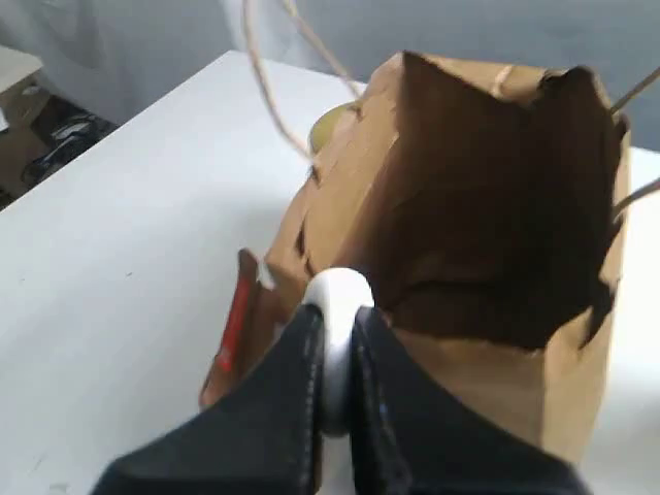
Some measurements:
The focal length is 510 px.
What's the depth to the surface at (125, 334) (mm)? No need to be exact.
572 mm
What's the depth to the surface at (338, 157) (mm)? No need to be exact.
320 mm
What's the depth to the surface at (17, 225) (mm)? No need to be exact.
753 mm
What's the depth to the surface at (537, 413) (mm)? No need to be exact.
204 mm
